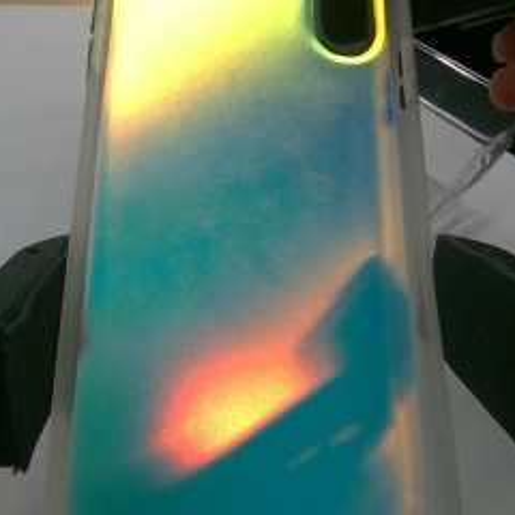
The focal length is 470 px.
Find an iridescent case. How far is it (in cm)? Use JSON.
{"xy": [247, 383], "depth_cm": 7.7}
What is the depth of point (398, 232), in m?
0.085
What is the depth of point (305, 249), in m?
0.083
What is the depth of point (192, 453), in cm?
7.4
